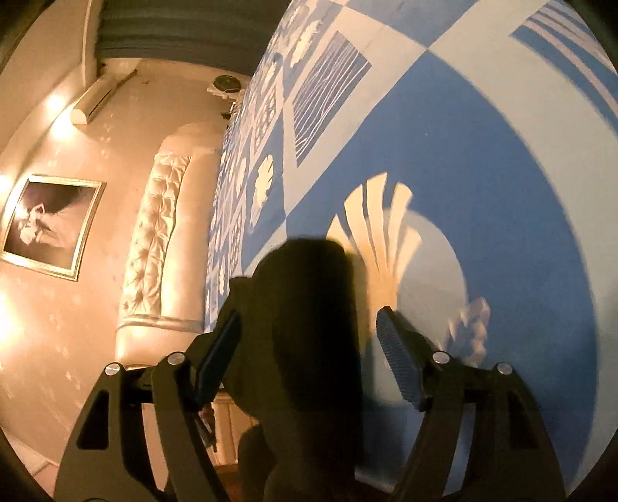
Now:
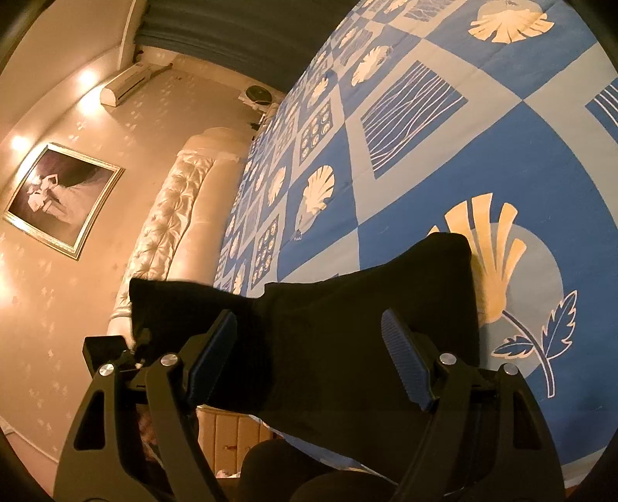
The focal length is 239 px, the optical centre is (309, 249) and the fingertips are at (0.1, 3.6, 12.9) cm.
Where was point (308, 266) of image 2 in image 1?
[257, 259]
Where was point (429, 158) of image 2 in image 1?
[335, 138]
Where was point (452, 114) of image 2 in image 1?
[356, 85]
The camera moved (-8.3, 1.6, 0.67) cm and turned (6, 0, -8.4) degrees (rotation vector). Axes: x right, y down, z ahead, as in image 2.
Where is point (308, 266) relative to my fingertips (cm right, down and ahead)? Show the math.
In image 1: (257, 259)
Lens distortion: small
With the camera's turn undone = (257, 259) rotated by (-6, 0, 8.4) degrees = (254, 276)
Shift in x = 254 − 308 = -54 px
Pixels from centre = 254 − 309 = -55 px
Depth = (focal length × move right − pixels from centre × move ahead) ÷ shift = (239 × (-8.3) − (-55) × 0.67) ÷ (-54) = (-1983.7 − (-36.85)) ÷ (-54) = -1946.85 ÷ (-54) = 36.1 cm
Right of the camera = (x − centre x) × depth ÷ focal length = (308 − 309) × 36.1 ÷ 239 = -0.2 cm
Down from the camera = (y − centre y) × depth ÷ focal length = (266 − 249) × 36.1 ÷ 239 = 2.6 cm
From the fingertips = (right, down, depth) − fingertips = (-0.2, 2.6, 36.1) − (0.1, 3.6, 12.9) = (-0.3, -1.0, 23.2) cm
Is that point where the fingertips would close? no
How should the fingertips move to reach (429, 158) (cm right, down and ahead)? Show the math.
In image 1: (335, 138)
Lens distortion: too large to triangulate
Depth ≈ 20.4 cm
Right of the camera ≈ 11.9 cm
Down from the camera ≈ -9.1 cm
From the fingertips = (right, down, depth) − fingertips = (11.9, -9.1, 20.4) − (0.1, 3.6, 12.9) = (11.8, -12.7, 7.5) cm
Is that point where the fingertips would close? no
